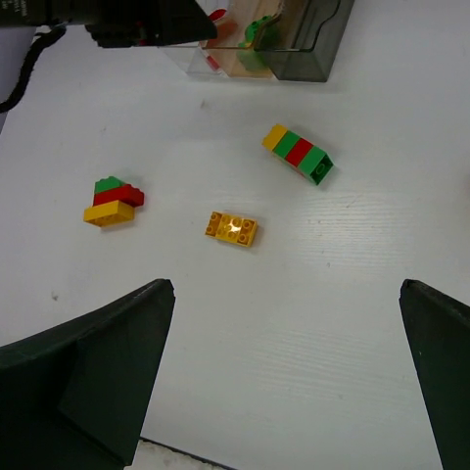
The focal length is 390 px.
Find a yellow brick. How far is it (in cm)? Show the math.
Pixel: (115, 212)
Opposite edges: (84, 219), (133, 208)
Span in pixels = sqrt((133 - 84)^2 + (219 - 208)^2) = 50 px
Real span ≈ 6.9 cm
Depth = focal length * real span / span in pixels = 390 * 6.9 / 50 = 53.8 cm
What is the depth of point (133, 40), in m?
0.36
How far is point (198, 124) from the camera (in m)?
0.55
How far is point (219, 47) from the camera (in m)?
0.48
